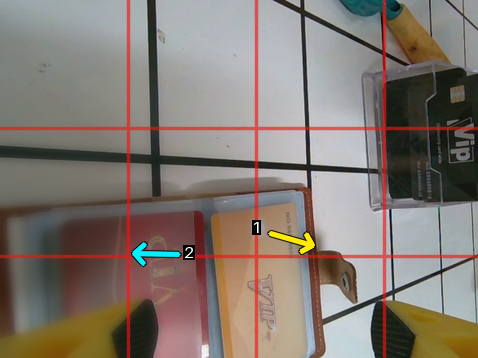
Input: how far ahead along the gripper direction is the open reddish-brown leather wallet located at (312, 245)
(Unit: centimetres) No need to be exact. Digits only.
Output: 9
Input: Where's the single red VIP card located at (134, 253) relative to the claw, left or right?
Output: left
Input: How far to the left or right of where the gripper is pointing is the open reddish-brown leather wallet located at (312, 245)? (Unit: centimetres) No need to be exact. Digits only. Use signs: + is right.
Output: 3
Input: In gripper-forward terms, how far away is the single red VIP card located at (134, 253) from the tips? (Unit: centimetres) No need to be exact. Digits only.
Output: 3
